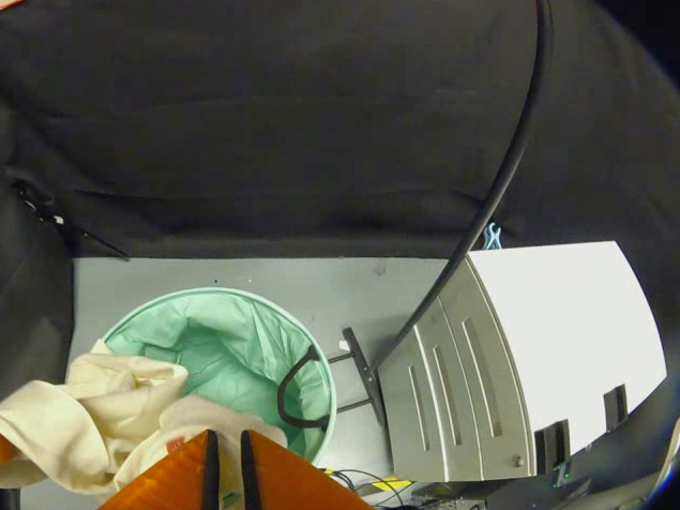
What's the camera's distance to the pale cabinet at <496, 361>?
(A) 48.1 cm
(B) 32.7 cm
(A) 48.1 cm
I want to know how far pixel <337, 92> is from the pale cabinet at <496, 361>.
(A) 38.0 cm
(B) 133.8 cm
(C) 251.2 cm
(D) 71.3 cm
(D) 71.3 cm
Which is more close to camera, pixel <337, 92> or pixel <285, 196>?
(A) pixel <285, 196>
(B) pixel <337, 92>
(B) pixel <337, 92>
How far off is pixel <375, 400> from whoever took this picture?
(A) 61.6 cm
(B) 171.9 cm
(C) 102.9 cm
(D) 36.9 cm
(C) 102.9 cm
Need depth of pixel <36, 283> from the camera.
(A) 82.3 cm
(B) 127.3 cm
(A) 82.3 cm
